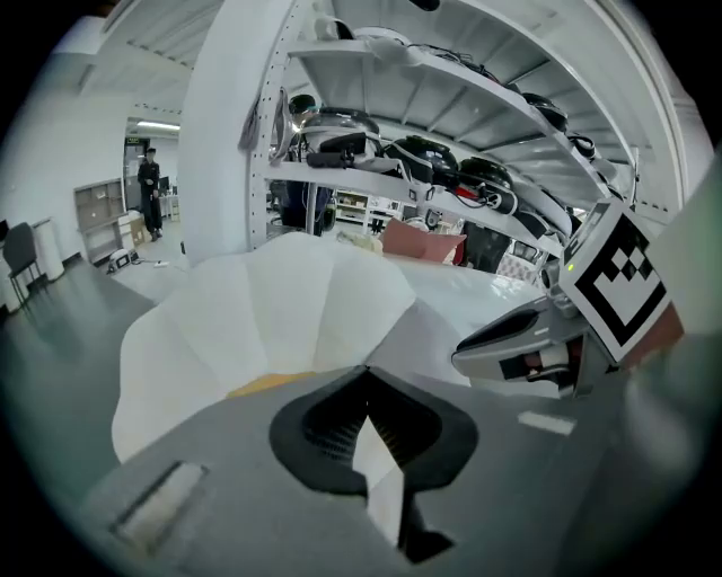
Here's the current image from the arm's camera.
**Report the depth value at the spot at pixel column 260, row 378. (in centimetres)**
37.6 cm

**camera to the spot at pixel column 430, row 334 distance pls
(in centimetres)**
39.5 cm

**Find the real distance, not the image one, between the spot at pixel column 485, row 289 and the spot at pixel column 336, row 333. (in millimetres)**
939 mm

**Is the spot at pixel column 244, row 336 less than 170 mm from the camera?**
no

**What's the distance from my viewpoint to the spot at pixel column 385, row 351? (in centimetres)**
41.3 cm

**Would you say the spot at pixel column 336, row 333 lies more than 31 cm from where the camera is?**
yes

